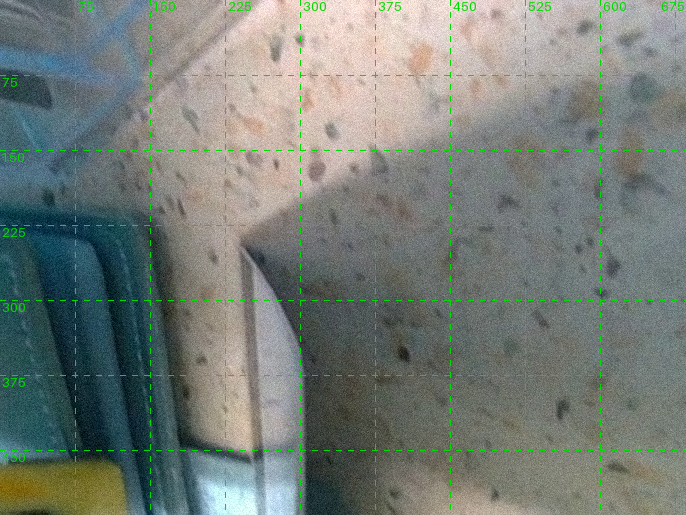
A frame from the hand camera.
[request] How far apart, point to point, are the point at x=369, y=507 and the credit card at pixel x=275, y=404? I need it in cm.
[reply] 2.1
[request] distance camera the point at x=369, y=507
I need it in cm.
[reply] 11.9
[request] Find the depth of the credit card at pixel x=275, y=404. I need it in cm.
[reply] 12.0
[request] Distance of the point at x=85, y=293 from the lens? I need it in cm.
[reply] 12.4
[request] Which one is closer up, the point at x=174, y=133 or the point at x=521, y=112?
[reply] point at x=521, y=112
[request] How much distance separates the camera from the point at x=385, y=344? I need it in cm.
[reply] 11.0
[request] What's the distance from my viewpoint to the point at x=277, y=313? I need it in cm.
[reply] 11.5
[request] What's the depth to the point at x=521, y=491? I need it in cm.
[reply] 10.3
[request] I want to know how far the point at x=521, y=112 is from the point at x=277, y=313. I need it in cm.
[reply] 4.4
